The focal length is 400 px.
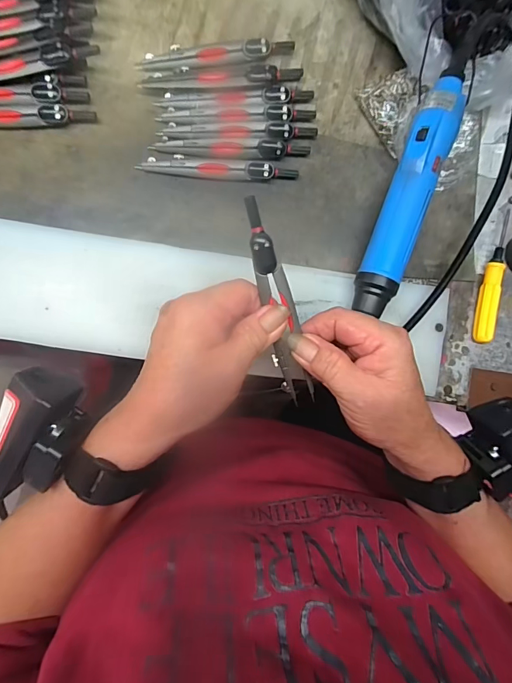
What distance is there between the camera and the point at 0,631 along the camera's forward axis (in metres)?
0.220

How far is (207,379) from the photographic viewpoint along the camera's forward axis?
0.212 metres

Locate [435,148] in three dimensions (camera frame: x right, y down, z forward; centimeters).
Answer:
(13.6, -14.6, 30.4)

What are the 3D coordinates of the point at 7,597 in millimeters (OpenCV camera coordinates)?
(-140, 144, 226)

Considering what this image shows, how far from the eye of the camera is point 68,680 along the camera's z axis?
0.177 metres

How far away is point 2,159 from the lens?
1.065 ft

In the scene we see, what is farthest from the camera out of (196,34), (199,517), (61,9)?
(196,34)

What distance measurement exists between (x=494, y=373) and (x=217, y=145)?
1.018 ft

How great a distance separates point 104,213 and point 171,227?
5.6 centimetres

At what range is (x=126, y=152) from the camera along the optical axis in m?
0.335

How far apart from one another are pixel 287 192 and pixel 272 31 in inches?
5.54

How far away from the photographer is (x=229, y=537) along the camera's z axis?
241mm

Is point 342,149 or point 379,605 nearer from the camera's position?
point 379,605

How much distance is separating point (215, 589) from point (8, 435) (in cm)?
13.6

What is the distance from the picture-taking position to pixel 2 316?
312mm

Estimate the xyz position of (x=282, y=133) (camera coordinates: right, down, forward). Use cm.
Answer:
(2.2, -17.3, 33.3)

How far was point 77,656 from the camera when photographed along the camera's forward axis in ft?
0.622

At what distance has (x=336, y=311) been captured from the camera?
0.813 feet

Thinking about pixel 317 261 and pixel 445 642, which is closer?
pixel 445 642

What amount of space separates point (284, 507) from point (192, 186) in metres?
0.261

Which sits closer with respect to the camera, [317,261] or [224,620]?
[224,620]

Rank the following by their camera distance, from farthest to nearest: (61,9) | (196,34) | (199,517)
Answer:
(196,34)
(61,9)
(199,517)

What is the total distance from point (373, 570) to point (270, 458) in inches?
4.53
